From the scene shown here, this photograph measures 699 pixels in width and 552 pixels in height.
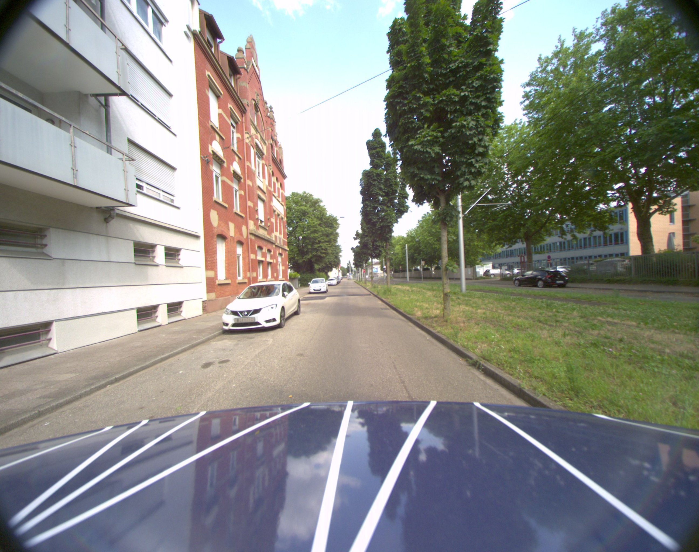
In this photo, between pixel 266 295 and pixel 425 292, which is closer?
pixel 266 295

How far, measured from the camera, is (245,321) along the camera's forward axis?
671 cm

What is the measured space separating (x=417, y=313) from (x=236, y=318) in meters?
6.38

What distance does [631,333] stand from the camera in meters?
5.52

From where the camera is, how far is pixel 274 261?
69.2 ft

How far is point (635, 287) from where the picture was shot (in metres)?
15.6

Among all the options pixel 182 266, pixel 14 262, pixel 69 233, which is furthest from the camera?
pixel 182 266

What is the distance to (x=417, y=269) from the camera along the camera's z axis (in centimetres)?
7386

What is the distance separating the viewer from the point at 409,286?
2692 centimetres

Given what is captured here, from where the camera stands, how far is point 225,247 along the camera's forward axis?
1326 centimetres

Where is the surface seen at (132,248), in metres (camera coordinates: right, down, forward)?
(-6.80, -0.95, 7.62)

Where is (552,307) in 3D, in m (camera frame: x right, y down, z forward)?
(7.55, 1.05, 9.17)

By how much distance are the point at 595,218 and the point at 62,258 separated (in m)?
32.0

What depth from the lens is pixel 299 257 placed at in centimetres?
4255

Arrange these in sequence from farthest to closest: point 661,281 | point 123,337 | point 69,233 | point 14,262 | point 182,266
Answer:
1. point 661,281
2. point 182,266
3. point 123,337
4. point 69,233
5. point 14,262

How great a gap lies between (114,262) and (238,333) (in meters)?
3.98

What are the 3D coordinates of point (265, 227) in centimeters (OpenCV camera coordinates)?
(-680, -408, 1963)

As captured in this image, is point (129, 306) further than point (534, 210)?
No

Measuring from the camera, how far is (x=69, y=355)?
5.66 m

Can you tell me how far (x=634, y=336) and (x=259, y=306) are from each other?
9.17m

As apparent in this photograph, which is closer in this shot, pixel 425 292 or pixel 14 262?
pixel 14 262

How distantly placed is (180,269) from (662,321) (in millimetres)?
15069

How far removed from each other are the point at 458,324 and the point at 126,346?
350 inches
